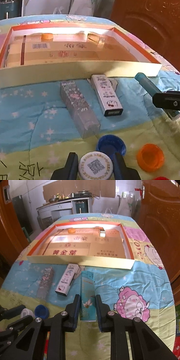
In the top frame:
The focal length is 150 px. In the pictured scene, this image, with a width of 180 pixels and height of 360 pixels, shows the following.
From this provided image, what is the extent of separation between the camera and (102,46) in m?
0.349

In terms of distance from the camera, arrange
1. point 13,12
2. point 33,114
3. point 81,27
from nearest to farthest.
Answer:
point 33,114 → point 81,27 → point 13,12

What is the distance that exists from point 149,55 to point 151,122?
0.180 metres

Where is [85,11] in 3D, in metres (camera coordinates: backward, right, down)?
(-1.399, -0.055, -0.824)

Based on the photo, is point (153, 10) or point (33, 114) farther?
point (153, 10)

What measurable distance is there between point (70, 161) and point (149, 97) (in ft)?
0.600

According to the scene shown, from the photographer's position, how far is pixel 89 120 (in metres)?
0.155

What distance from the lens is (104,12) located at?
1558mm

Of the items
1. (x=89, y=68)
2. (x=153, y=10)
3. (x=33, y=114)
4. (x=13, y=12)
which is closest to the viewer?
(x=33, y=114)

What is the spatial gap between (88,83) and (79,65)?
3.3 centimetres

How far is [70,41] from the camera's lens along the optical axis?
0.331m

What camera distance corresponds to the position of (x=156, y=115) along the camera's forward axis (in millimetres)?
203

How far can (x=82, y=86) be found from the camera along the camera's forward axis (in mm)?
224

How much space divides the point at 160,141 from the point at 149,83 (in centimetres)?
7.9

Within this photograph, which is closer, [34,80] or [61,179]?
[61,179]

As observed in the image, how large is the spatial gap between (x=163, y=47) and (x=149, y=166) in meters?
0.728

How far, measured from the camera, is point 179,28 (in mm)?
584

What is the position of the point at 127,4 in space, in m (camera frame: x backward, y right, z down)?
(-0.912, 0.252, -0.617)

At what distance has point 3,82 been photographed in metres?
0.188

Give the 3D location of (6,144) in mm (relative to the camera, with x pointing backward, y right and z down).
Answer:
(-130, -87, 52)

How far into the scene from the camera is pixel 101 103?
7.69 inches

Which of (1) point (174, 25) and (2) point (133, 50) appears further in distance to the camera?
(1) point (174, 25)

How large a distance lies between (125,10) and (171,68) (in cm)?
76.6
